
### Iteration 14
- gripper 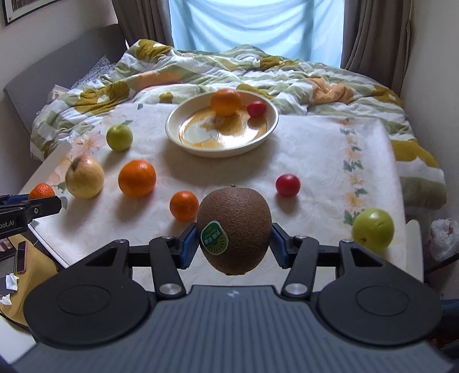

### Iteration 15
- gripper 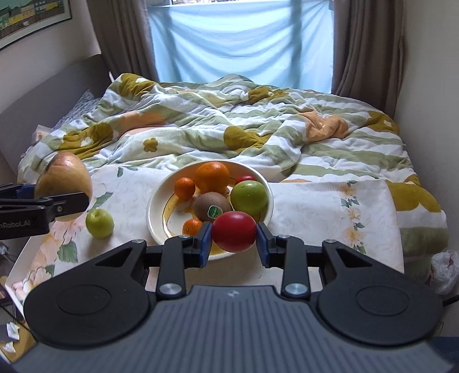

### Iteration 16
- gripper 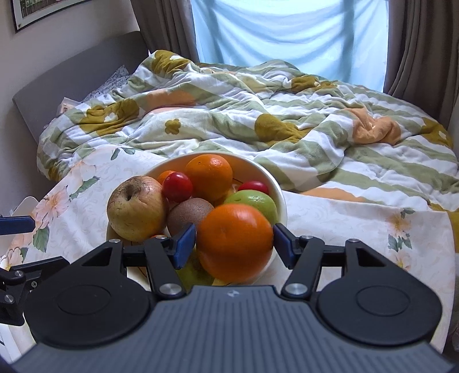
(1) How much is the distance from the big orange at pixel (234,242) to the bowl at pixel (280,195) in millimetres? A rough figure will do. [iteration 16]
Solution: roughly 113 mm
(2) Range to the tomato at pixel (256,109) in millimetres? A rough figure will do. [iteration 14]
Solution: Estimated at 385 mm.
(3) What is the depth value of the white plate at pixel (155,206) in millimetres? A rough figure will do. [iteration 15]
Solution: Roughly 336 mm.
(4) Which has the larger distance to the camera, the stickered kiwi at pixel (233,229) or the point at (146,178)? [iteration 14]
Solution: I'd go with the point at (146,178).
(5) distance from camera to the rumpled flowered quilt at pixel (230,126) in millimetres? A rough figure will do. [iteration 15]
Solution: Estimated at 795 mm.
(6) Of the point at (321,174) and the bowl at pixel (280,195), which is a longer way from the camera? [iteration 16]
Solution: I'd go with the point at (321,174).
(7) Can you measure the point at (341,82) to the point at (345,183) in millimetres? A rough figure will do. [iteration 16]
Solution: They're about 682 mm apart.
